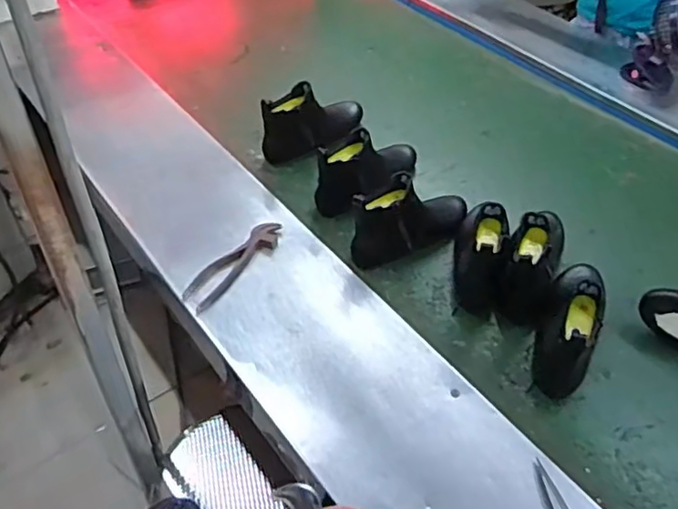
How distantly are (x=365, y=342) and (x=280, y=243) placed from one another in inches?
9.13

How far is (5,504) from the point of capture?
1618 mm

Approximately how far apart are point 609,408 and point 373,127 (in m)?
0.73

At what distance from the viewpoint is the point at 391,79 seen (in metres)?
1.43

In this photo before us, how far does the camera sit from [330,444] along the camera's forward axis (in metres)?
0.77

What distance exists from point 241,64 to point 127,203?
555 mm

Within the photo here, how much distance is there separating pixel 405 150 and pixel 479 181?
6.12 inches

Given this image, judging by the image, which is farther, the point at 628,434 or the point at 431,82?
the point at 431,82

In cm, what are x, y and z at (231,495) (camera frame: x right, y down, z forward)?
(-16.9, 38.4, 104.9)

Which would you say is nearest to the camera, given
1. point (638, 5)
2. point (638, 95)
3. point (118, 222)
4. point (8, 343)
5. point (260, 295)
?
point (260, 295)

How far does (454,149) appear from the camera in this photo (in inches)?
50.02

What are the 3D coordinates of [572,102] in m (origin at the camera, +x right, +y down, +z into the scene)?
(0.506, -0.328, 1.335)

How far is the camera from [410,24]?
1642 mm

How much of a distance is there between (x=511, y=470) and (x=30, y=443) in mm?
1380

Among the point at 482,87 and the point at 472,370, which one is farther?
the point at 482,87

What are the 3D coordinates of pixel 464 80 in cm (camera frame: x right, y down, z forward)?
(28.5, -39.4, 141.4)

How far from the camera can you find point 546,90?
1374 millimetres

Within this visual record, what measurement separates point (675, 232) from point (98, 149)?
104.9cm

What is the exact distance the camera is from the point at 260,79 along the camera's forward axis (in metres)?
1.46

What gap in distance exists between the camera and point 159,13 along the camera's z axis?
1852mm

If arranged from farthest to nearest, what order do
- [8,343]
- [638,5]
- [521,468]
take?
1. [8,343]
2. [638,5]
3. [521,468]

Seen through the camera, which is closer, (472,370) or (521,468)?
(521,468)

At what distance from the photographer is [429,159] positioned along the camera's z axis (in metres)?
1.26
